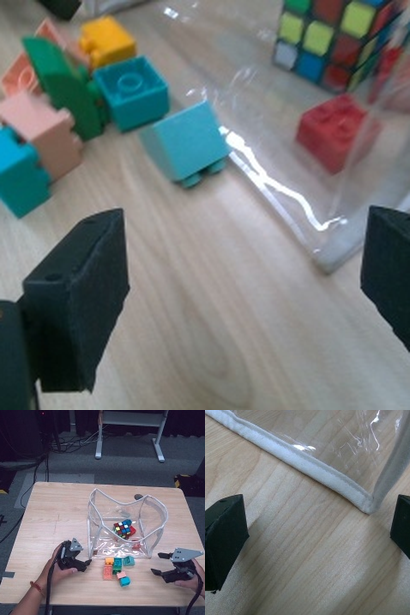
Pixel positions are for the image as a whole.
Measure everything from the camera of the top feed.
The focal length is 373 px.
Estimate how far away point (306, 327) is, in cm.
15.4
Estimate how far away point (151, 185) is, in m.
0.191
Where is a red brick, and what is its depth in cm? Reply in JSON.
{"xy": [337, 129], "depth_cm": 18.9}
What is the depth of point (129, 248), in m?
0.171
